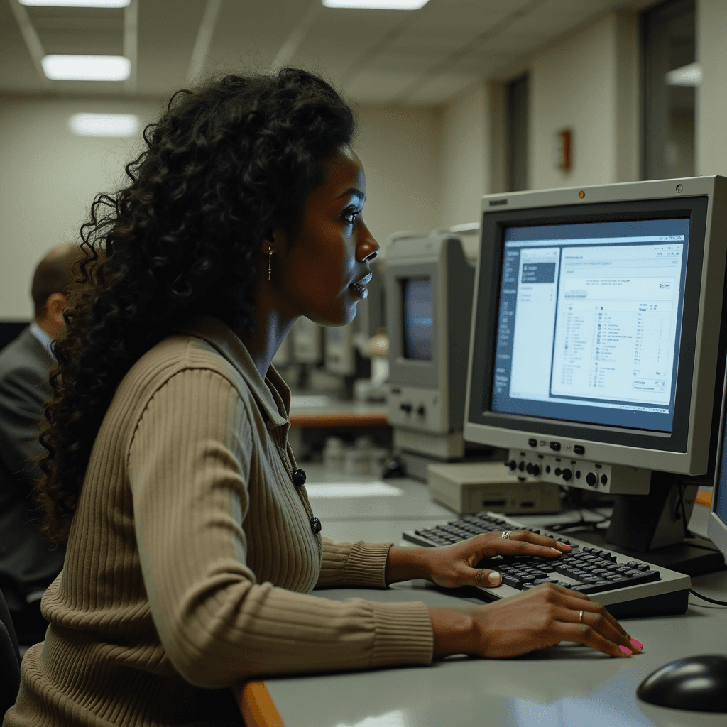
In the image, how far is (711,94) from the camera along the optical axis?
13.3ft

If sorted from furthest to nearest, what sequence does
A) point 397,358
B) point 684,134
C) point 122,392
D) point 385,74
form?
1. point 385,74
2. point 684,134
3. point 397,358
4. point 122,392

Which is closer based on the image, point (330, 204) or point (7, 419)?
point (330, 204)

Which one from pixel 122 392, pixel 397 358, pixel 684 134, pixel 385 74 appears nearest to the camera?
pixel 122 392

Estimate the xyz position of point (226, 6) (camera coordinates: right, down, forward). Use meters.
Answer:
(-0.76, -1.99, 4.76)

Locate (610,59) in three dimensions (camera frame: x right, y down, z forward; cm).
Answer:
(140, -172, 484)

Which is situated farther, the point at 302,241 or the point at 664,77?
the point at 664,77

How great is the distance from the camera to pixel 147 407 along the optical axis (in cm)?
81

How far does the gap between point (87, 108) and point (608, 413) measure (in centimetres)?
669

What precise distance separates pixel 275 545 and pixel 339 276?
1.06ft

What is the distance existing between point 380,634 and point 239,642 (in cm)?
14

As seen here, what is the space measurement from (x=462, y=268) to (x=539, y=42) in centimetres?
400

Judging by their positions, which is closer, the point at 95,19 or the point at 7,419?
the point at 7,419

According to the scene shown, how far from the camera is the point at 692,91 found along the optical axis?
15.1ft

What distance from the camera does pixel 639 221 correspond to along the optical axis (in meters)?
1.16

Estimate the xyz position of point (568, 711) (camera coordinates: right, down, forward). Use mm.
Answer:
(171, 291, 714)

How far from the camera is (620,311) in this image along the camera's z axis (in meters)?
1.17

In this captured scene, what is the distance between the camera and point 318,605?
77 cm

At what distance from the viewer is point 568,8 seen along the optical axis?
4.79 metres

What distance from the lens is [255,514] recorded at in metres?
0.86

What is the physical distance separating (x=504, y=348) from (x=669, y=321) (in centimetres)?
32

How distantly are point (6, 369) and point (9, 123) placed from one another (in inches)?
225

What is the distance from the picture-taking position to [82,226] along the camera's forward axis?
1068 millimetres
